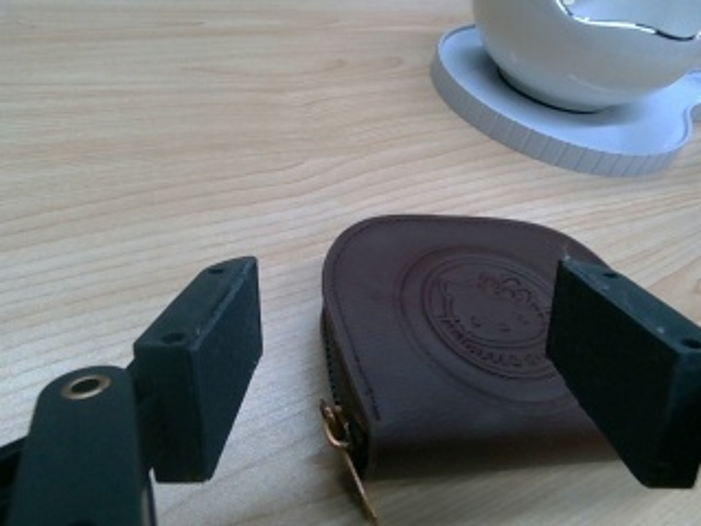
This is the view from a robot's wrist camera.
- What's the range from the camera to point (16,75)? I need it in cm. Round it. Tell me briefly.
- From the viewpoint of this photo, point (16,75) is 24 cm away.
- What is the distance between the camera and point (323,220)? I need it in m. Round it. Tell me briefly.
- From the viewpoint of this photo, point (323,220) is 0.20 m away.
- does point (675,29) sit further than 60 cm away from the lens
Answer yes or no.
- No.
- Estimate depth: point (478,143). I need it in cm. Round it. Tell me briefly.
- The camera is separated from point (478,143) by 27 cm.
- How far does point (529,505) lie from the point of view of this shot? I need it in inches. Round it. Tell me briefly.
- In this image, the depth of point (529,505) is roughly 5 in.
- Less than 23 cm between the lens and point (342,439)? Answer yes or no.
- Yes.
